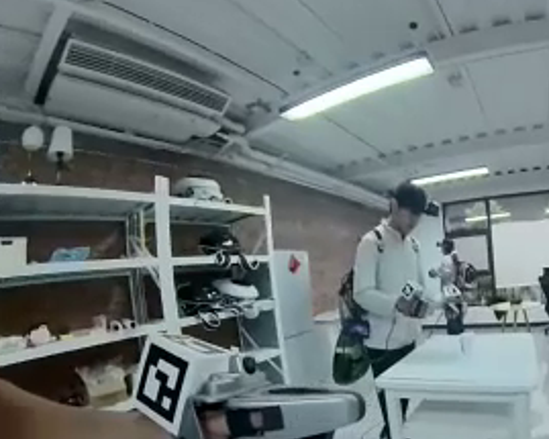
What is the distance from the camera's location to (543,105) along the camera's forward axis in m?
2.28

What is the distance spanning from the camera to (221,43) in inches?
87.31

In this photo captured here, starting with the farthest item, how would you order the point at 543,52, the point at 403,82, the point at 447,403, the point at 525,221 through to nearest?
the point at 525,221 → the point at 403,82 → the point at 543,52 → the point at 447,403

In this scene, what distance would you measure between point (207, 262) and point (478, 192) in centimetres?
385.6

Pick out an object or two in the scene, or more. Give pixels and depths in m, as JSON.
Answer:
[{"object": "white table", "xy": [456, 376], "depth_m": 0.805}]

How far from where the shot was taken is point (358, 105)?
293.0 centimetres

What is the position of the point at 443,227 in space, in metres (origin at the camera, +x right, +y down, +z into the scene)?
(2.513, 0.029, 4.309)

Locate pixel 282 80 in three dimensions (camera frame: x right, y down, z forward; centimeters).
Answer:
(1.1, -111.5, 264.4)

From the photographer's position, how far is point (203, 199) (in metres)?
2.51

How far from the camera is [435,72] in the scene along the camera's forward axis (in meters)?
2.28

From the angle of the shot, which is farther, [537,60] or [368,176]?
[368,176]

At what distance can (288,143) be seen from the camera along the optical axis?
12.512 feet

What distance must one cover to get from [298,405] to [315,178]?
3.76 meters

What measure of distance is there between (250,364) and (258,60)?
2.48 m

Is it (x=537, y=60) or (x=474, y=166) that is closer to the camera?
(x=537, y=60)

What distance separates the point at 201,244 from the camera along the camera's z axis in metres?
2.67

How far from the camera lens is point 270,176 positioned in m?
3.92

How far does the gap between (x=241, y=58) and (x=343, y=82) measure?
31.26 inches
